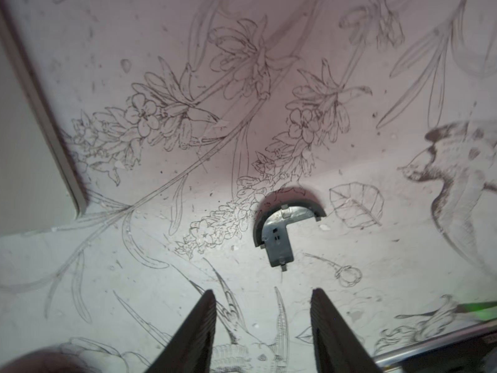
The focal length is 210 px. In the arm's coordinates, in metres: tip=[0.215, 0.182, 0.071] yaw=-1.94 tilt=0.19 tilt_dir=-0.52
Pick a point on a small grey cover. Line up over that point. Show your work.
Small grey cover: at (285, 226)
Spot straight below the gripper: (263, 232)
Offset right in the picture ≈ 0.016 m
Offset up in the picture ≈ 0.003 m
Picture right, in the arm's axes = (cos(yaw), sin(yaw)) = (cos(-1.94), sin(-1.94)) = (-0.361, -0.933)
Picture up, in the arm's axes = (-sin(yaw), cos(yaw)) = (0.933, -0.361)
Move = offset right * picture right + offset up * picture up = 0.016 * (-0.361, -0.933) + 0.003 * (0.933, -0.361) = (-0.003, -0.016) m
Target = tip + move = (0.215, 0.182) + (-0.003, -0.016) = (0.212, 0.166) m
Distance to move = sqrt((-0.003)^2 + (-0.016)^2) = 0.016 m
Already lined up (within 0.02 m)? 0.016 < 0.02, so yes
